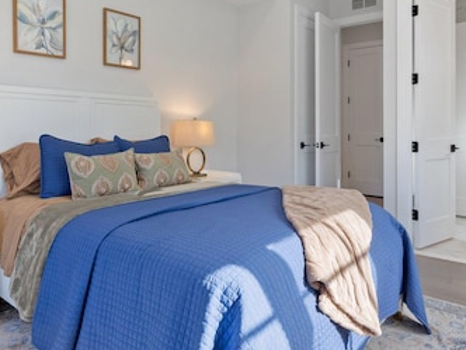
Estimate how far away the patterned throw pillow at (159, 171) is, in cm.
289.1
